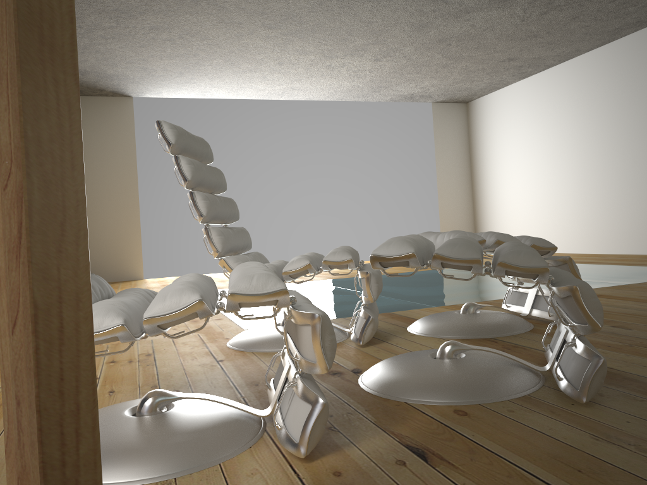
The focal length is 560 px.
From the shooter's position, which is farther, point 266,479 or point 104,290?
point 104,290

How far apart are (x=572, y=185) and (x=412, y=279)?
3.35 m

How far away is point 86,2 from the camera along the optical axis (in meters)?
4.54

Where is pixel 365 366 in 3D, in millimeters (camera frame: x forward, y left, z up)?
(1905, -143, -480)

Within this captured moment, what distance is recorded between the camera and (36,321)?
602 millimetres

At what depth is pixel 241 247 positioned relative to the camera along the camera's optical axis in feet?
8.46

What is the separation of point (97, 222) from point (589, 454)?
23.4 feet

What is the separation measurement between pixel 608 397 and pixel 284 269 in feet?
4.02

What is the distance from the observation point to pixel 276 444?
125cm

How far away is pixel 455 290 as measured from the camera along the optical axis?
3.93 m

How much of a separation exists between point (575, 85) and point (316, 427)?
22.9 ft

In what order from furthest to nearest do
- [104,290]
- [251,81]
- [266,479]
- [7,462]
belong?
[251,81]
[104,290]
[266,479]
[7,462]

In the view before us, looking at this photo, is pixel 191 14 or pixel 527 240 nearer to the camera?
pixel 527 240

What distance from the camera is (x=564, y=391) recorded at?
1401 millimetres

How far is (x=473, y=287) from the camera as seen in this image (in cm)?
409

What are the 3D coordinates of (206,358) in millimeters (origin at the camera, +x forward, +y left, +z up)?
(2202, 458, -522)

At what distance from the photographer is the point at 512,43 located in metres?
6.28

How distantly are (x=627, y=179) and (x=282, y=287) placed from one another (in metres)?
6.33

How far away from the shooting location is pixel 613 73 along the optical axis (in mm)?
6452

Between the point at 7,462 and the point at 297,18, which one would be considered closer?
the point at 7,462

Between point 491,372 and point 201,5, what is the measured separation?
4182 millimetres

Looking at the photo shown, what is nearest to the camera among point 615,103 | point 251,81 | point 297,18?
point 297,18

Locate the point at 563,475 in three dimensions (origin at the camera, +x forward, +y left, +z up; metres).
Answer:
(1.01, -0.43, -0.45)
